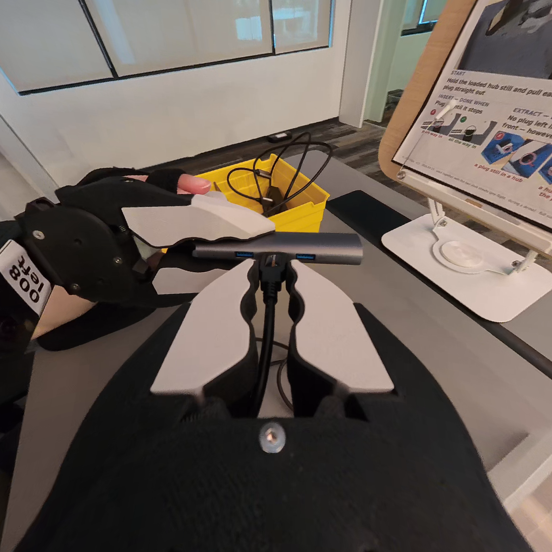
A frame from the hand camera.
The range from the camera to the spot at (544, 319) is 0.32 m.
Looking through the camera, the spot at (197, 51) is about 2.13 m away.
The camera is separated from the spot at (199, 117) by 2.39 m.
